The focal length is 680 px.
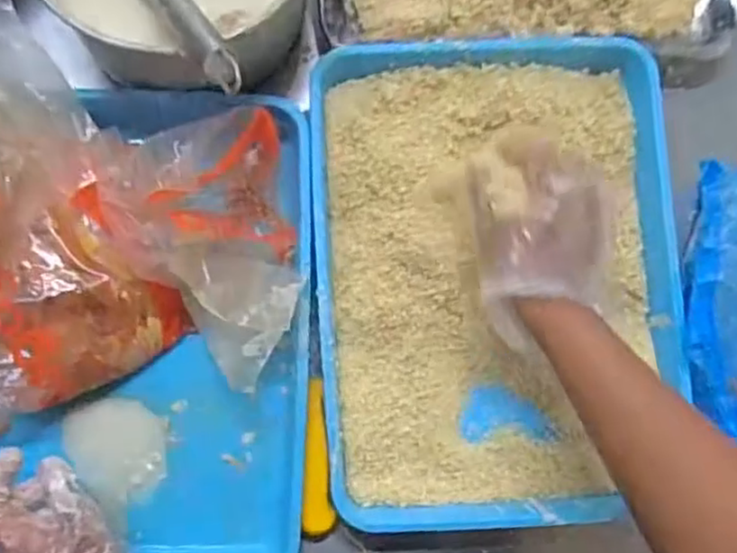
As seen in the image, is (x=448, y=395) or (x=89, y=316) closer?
(x=89, y=316)

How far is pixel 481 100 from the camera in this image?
617 millimetres

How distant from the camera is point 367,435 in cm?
57.0

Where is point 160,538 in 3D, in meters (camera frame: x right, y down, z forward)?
(-0.179, 0.225, 0.545)

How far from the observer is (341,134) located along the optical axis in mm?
604

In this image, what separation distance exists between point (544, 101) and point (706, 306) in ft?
0.720

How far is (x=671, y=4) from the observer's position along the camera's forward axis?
0.654m

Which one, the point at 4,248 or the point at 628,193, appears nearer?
the point at 4,248

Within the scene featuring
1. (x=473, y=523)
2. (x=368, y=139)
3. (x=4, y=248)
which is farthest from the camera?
(x=368, y=139)

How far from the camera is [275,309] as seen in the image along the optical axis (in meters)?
0.516

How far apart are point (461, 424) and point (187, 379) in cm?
24.4

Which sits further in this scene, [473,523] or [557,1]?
[557,1]

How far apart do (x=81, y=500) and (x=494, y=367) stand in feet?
1.170

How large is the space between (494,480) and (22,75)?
506 millimetres

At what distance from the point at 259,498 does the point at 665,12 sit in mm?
558

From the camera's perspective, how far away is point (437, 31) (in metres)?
0.626

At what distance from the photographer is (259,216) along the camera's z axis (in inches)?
23.43

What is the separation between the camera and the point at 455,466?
57.8cm

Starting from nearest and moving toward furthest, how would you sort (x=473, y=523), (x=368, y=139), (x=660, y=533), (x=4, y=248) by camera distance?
(x=660, y=533) < (x=4, y=248) < (x=473, y=523) < (x=368, y=139)

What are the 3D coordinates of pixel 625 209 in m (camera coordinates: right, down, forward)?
(0.222, -0.055, 0.630)

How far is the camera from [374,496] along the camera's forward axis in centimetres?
56.1

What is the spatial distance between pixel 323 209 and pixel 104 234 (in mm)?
179

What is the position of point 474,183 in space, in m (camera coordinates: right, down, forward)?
(0.078, -0.069, 0.542)
